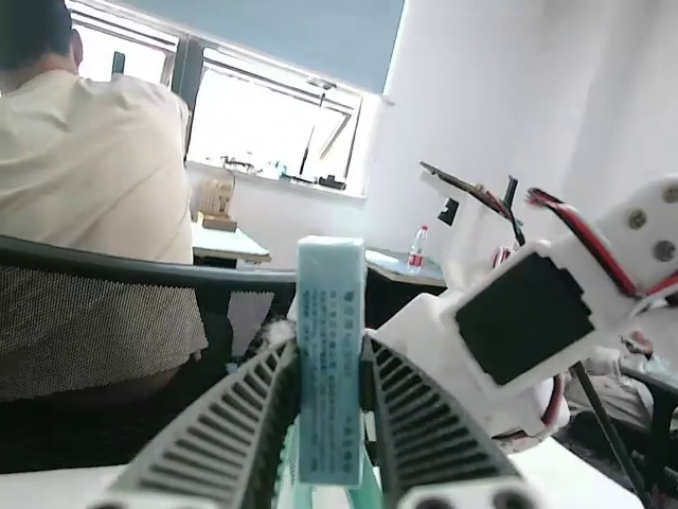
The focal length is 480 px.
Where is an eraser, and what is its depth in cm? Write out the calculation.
Position in the image: (332, 318)
Edge pixels: (300, 361), (358, 363)
Size in the image = √((358 - 300)² + (363 - 361)²) = 58 px
Actual size ≈ 1.6 cm
Distance = focal length · actual size / size in the image = 480 · 1.6 / 58 = 13.2 cm
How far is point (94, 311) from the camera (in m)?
0.572
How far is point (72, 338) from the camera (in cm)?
57.7
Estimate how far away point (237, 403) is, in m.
0.100
